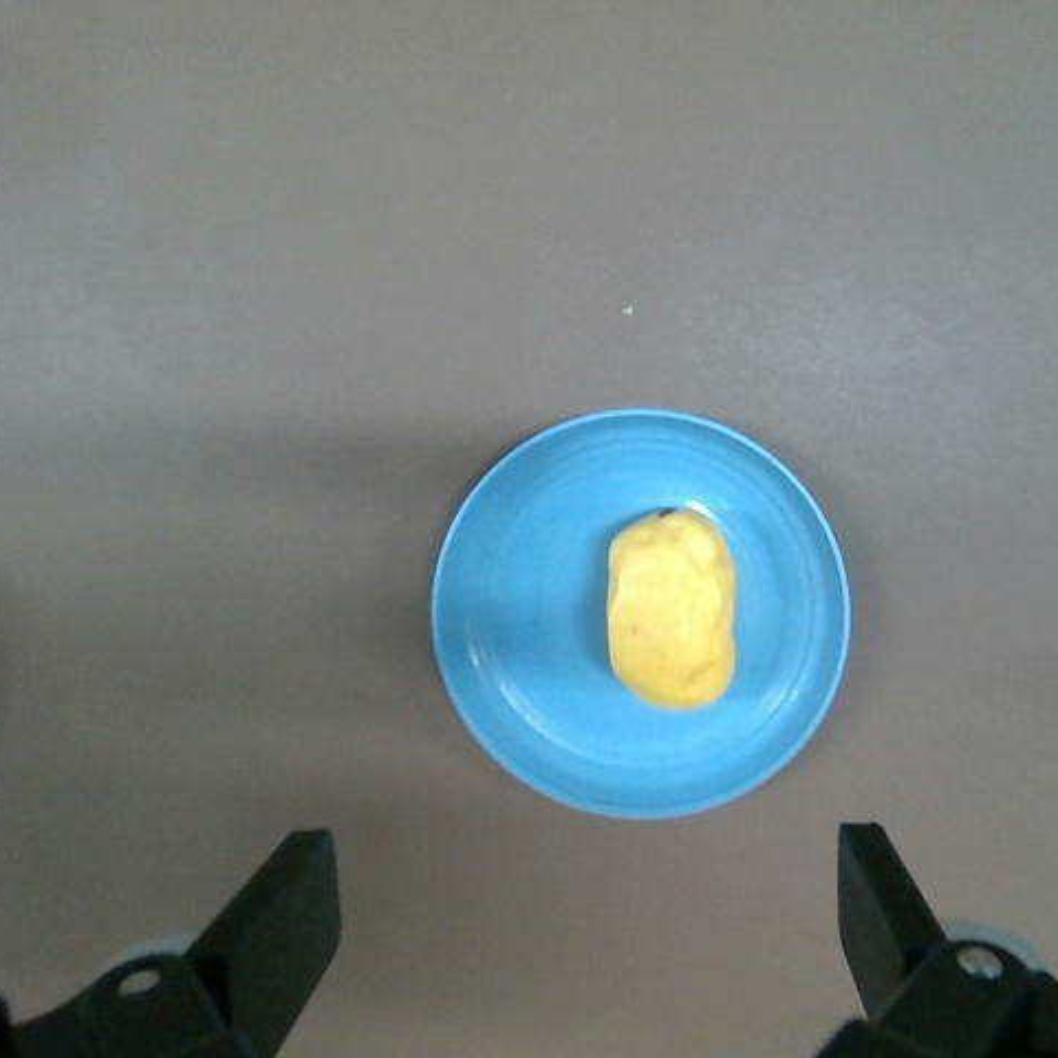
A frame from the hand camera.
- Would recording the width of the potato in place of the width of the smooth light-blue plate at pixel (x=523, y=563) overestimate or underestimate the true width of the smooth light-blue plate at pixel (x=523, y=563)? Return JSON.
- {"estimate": "underestimate"}
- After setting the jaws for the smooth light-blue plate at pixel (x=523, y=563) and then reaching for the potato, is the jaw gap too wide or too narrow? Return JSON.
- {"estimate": "too wide"}
